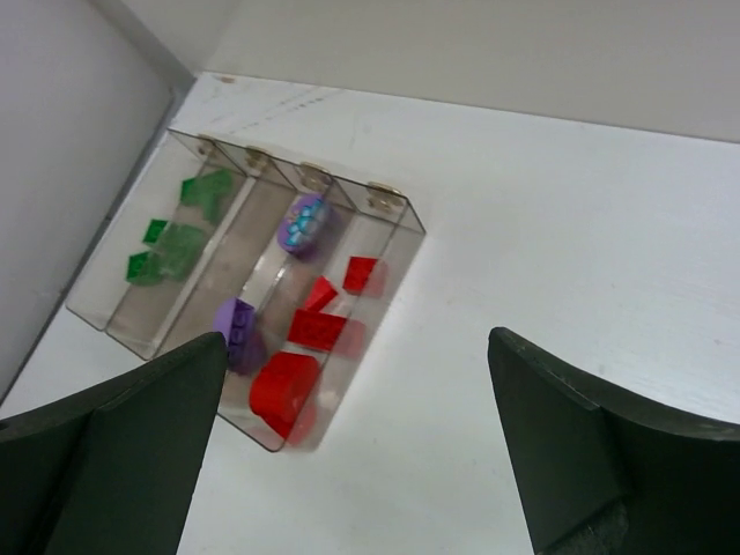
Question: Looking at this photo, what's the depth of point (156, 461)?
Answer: 10.2 centimeters

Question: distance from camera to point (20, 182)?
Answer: 58.0 centimeters

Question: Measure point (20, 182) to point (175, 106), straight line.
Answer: 26.7 centimeters

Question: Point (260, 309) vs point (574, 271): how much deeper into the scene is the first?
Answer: 9.3 centimeters

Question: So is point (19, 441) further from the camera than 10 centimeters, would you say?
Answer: nope

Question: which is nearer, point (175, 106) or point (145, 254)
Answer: point (145, 254)

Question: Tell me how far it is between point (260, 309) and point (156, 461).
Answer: 36.5 centimeters

